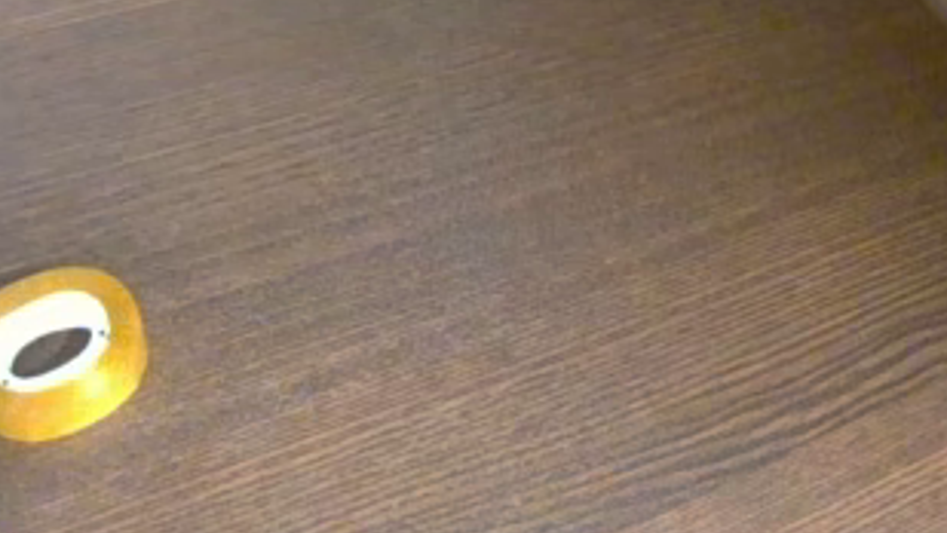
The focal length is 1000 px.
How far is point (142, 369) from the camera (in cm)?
33.1
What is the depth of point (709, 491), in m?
0.349
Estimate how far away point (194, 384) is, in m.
0.337
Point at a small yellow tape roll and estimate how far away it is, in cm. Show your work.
Position in the image: (41, 405)
Edges: (19, 283), (78, 431)
Span in pixels = sqrt((78 - 19)^2 + (431 - 283)^2) = 159 px
Physical span ≈ 5.3 cm
Depth = focal length * physical span / span in pixels = 1000 * 5.3 / 159 = 33.3 cm
